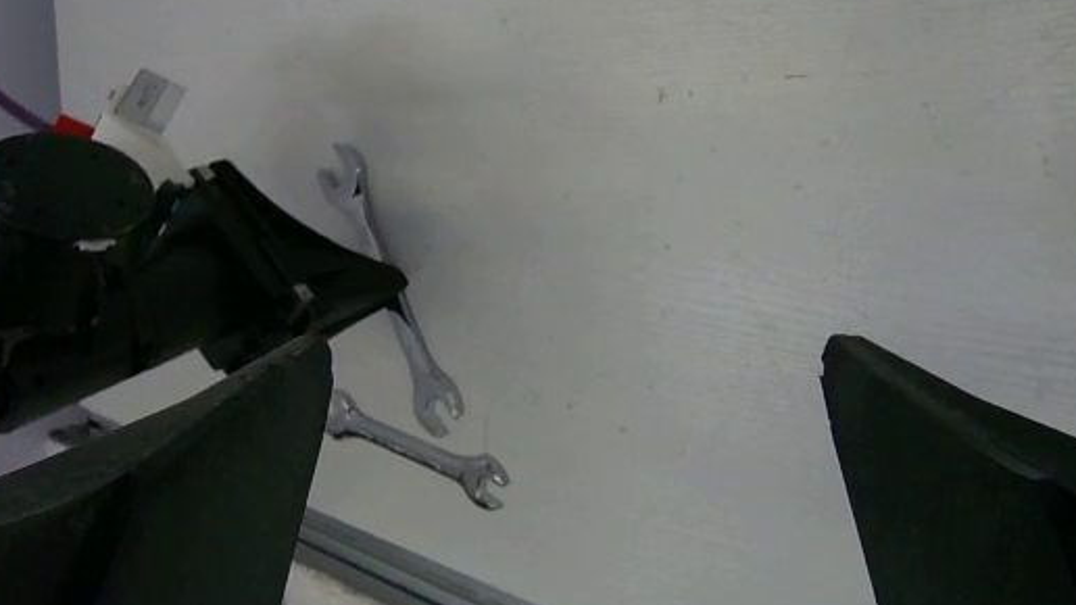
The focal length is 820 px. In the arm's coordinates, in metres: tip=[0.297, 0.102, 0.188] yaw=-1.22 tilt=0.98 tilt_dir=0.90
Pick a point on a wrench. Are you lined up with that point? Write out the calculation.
Wrench: pixel (349, 422)
Going straight down, the gripper lands at: (901, 261)
Offset right in the picture ~ -0.333 m
Offset up in the picture ~ -0.120 m
Picture right, in the arm's axes = (cos(yaw), sin(yaw)) = (cos(-1.22), sin(-1.22)) = (0.344, -0.939)
Picture up, in the arm's axes = (-sin(yaw), cos(yaw)) = (0.939, 0.344)
Move = offset right * picture right + offset up * picture up = -0.333 * (0.344, -0.939) + (-0.120) * (0.939, 0.344) = (-0.227, 0.271) m
New position = tip + move = (0.297, 0.102) + (-0.227, 0.271) = (0.070, 0.373) m
Distance to move = sqrt((-0.227)**2 + 0.271**2) = 0.354 m
Lined up (within 0.02 m)? 0.354 >= 0.02, so no
